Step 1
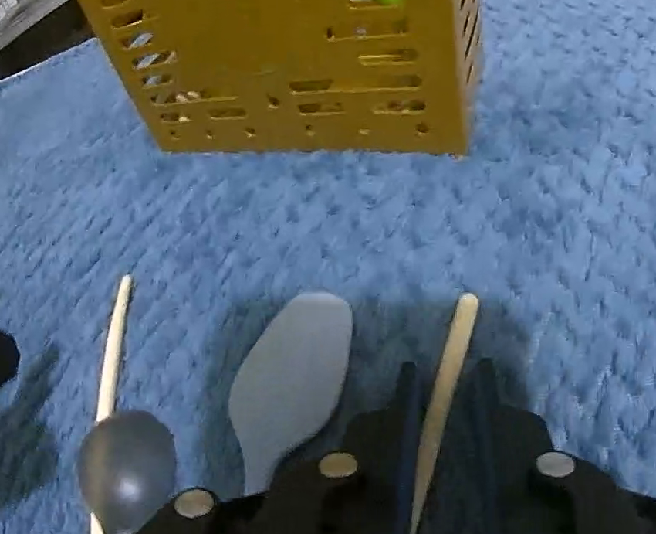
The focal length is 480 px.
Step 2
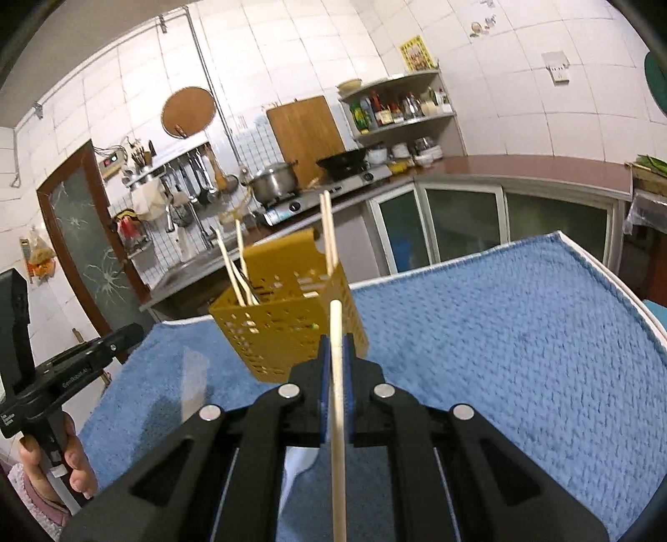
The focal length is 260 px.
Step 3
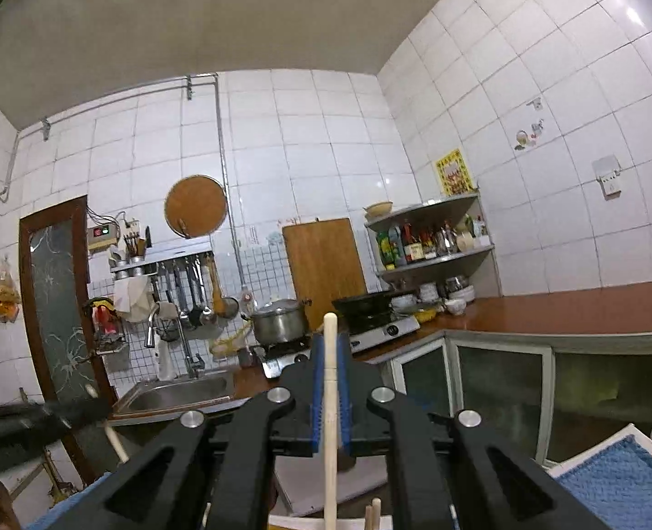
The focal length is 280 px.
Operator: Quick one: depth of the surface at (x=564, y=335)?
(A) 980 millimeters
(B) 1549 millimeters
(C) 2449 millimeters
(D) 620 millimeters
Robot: (D)
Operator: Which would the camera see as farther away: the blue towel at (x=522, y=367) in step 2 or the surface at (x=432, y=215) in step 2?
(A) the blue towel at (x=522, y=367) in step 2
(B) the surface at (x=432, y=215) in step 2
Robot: (B)
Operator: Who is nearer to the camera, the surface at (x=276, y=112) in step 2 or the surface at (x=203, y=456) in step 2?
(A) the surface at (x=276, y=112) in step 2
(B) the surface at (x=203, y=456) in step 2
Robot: (B)
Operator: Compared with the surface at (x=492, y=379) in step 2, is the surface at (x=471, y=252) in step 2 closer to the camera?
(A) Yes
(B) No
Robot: (B)
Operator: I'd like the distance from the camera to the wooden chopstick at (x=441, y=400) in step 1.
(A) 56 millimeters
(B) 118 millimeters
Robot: (B)
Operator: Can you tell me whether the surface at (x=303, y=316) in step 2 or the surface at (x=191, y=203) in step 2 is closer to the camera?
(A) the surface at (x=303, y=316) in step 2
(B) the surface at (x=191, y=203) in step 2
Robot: (A)
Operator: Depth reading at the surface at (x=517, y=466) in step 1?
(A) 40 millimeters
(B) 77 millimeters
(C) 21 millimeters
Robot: (B)
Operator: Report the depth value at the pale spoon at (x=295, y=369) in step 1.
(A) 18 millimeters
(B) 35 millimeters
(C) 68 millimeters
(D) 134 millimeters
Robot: (D)
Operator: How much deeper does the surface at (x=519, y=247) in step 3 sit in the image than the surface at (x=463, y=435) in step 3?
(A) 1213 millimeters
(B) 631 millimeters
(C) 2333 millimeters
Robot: (A)
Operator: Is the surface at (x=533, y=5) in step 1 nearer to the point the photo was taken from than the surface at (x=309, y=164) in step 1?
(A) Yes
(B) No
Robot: (B)
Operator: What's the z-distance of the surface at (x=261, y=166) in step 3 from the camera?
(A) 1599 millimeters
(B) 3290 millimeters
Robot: (A)
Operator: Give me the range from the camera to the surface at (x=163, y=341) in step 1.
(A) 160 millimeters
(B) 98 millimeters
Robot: (A)
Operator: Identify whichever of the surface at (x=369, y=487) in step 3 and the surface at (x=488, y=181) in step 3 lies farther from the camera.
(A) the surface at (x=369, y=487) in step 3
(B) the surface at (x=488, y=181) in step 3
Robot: (B)
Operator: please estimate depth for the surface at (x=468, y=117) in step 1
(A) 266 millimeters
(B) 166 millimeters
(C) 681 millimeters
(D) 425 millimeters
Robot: (B)
